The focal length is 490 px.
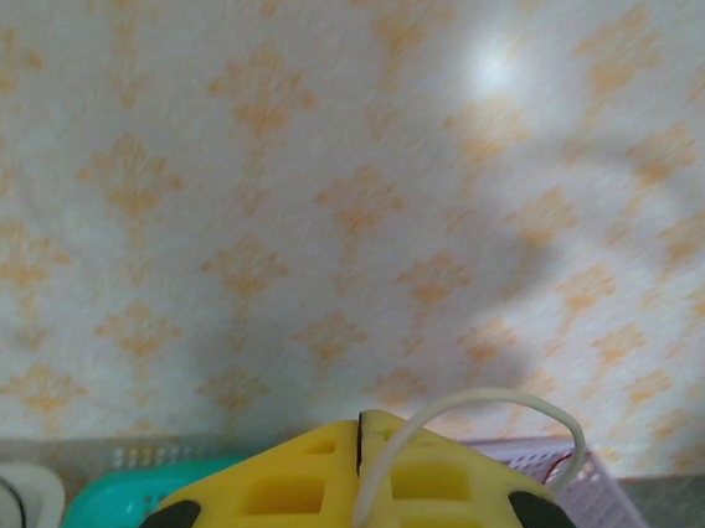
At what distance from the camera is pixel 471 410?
48.5 cm

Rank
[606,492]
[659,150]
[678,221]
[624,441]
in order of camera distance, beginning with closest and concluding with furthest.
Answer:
[659,150], [678,221], [606,492], [624,441]

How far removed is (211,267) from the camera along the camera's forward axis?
33.9 cm

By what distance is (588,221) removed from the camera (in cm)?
37.1

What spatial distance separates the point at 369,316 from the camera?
0.389m

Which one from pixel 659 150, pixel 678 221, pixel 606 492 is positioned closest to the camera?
pixel 659 150

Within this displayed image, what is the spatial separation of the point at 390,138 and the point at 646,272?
26.8cm

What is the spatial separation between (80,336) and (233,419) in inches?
5.82

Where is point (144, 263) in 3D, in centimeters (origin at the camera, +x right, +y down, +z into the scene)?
(-13.9, 0.0, 32.9)

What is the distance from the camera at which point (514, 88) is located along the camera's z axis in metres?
0.300

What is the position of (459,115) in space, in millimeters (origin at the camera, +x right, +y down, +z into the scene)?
(68, -93, 305)

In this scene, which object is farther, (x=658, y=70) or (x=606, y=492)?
(x=606, y=492)

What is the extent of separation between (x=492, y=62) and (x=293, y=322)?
0.230 meters

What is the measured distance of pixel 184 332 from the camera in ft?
1.207

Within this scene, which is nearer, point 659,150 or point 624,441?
point 659,150

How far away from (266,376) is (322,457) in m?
0.347

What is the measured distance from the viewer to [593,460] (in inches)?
20.47

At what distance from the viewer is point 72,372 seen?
371mm

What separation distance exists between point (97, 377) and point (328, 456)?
36.4cm

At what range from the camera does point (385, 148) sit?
1.014 feet

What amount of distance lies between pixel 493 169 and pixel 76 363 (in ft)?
1.100

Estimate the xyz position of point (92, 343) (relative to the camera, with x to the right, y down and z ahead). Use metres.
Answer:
(-0.190, 0.059, 0.359)
